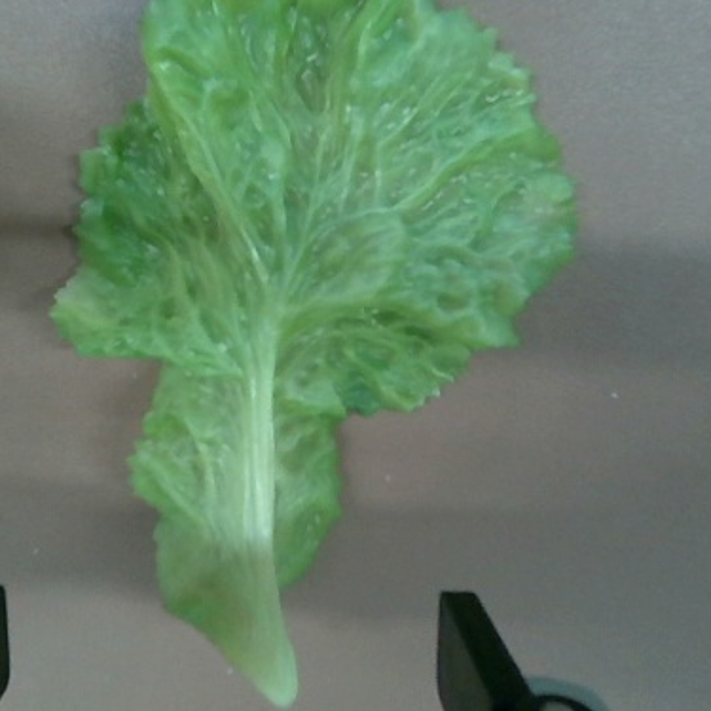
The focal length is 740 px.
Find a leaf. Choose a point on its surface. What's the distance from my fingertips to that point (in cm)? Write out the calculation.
Where the fingertips would meet: at (230, 608), depth ~ 16.4 cm
Leaf: at (311, 281), depth ~ 17.0 cm
Forward = object depth - fingertip depth = 17.0 - 16.4 = 0.6 cm
Right of the fingertips ~ 1.9 cm
Down from the fingertips ~ -7.4 cm
Total distance = sqrt(forward**2 + right**2 + down**2) = sqrt(0.6**2 + 1.9**2 + (-7.4)**2) = 7.7 cm
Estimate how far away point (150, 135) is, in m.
0.177
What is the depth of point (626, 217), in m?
0.184
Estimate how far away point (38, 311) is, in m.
0.193
